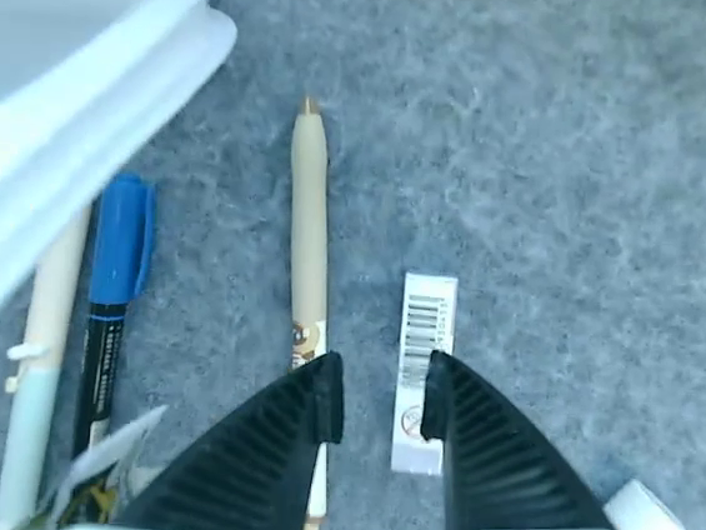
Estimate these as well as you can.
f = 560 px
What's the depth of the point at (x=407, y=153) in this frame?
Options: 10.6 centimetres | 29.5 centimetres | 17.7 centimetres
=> 17.7 centimetres
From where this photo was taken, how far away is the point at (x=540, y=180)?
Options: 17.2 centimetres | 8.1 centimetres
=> 17.2 centimetres
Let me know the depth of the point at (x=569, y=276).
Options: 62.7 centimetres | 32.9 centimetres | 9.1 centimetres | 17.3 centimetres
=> 17.3 centimetres
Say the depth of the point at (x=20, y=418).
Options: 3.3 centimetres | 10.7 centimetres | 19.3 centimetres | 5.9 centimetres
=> 19.3 centimetres
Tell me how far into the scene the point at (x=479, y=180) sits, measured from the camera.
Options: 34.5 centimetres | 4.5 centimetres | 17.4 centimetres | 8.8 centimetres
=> 17.4 centimetres
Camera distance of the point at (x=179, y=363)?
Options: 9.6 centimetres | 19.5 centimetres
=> 19.5 centimetres
